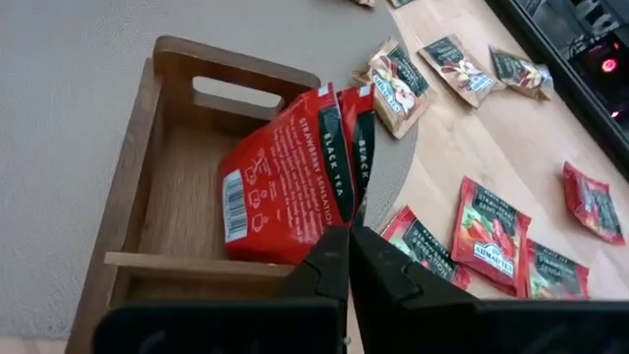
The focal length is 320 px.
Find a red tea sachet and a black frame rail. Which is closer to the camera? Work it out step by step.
Red tea sachet: pixel (407, 234), depth ≈ 20.3 cm
Black frame rail: pixel (588, 109), depth ≈ 35.3 cm
Comparison: 20.3 < 35.3
Answer: red tea sachet
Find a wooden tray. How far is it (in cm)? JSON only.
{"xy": [203, 133], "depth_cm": 16.8}
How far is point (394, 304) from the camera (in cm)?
6.1
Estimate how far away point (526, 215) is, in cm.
26.2
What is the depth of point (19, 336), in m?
0.12
